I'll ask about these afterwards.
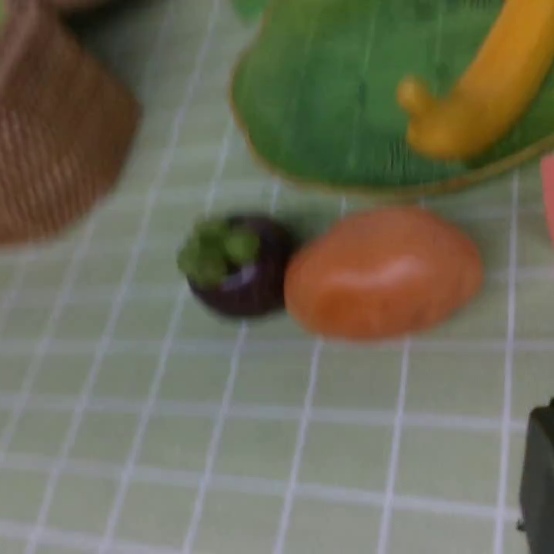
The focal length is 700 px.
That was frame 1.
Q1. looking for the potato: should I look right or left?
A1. Right.

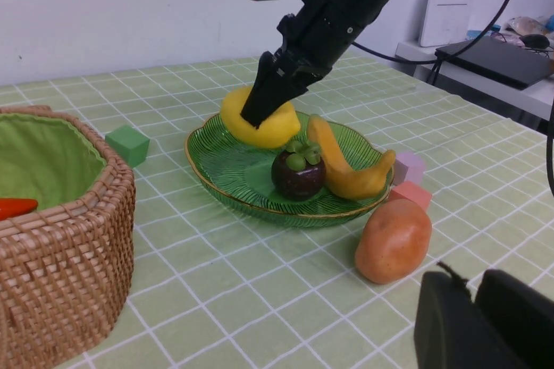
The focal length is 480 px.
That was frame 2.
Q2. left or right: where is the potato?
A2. Right.

